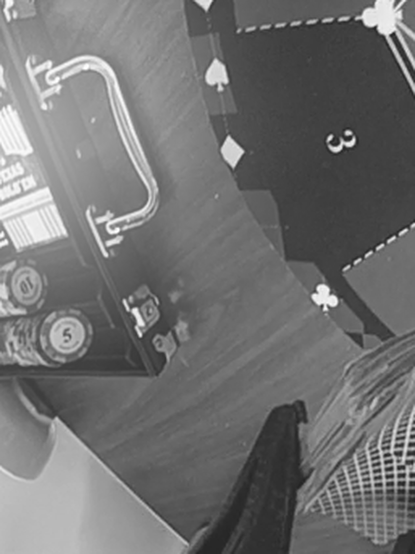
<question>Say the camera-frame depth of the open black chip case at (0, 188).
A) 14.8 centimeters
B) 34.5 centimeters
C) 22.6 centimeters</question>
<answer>B)</answer>
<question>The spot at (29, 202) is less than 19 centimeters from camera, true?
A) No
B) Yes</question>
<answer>A)</answer>
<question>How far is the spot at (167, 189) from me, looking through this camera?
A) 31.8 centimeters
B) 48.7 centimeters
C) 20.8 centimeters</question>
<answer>A)</answer>
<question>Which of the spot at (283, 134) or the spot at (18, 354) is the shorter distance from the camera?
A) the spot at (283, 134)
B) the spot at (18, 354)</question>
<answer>A)</answer>
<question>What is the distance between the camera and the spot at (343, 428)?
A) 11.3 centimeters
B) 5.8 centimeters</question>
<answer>A)</answer>
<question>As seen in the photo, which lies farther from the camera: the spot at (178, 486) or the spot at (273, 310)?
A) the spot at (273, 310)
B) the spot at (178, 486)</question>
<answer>B)</answer>
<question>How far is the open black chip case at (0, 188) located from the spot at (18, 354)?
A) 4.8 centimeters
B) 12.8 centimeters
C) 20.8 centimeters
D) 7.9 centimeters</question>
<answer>B)</answer>
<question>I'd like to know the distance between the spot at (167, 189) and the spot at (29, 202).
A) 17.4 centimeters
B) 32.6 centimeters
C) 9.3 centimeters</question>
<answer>C)</answer>
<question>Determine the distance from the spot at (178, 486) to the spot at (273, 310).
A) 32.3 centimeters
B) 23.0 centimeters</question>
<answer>B)</answer>
